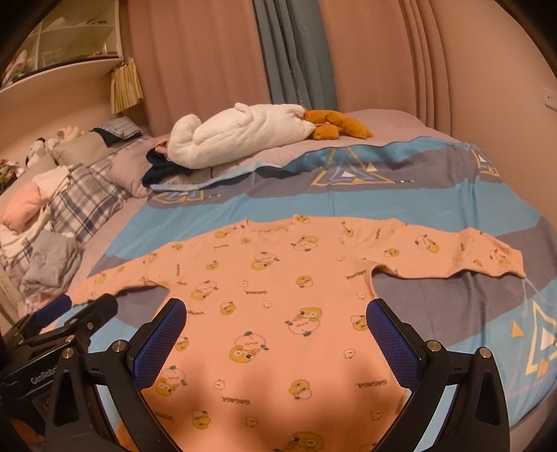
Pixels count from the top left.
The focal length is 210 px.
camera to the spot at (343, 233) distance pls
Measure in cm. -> About 38.3cm
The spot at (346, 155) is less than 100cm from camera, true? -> Yes
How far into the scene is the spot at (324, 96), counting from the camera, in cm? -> About 114.3cm
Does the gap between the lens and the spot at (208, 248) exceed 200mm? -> Yes
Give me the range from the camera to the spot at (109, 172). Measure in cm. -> About 80.7cm
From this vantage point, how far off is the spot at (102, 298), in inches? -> About 4.6in
